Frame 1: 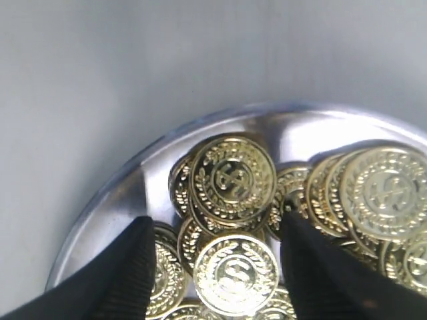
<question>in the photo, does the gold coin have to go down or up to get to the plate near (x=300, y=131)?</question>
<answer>up</answer>
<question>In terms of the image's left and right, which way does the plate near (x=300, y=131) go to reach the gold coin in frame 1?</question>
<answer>right</answer>
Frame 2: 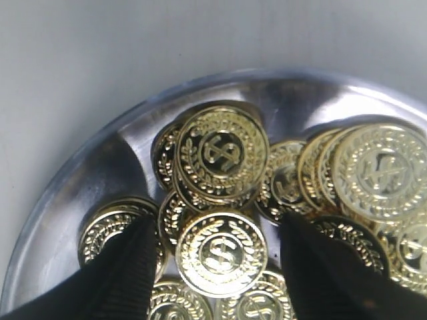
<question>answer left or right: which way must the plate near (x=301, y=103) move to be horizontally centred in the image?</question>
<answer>left</answer>
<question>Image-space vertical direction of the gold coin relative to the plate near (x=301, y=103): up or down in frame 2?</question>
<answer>down</answer>
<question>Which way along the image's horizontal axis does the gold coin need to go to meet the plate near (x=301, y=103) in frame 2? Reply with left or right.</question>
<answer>right</answer>
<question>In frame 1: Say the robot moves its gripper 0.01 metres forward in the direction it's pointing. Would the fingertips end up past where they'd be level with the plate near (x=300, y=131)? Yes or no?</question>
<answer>no</answer>
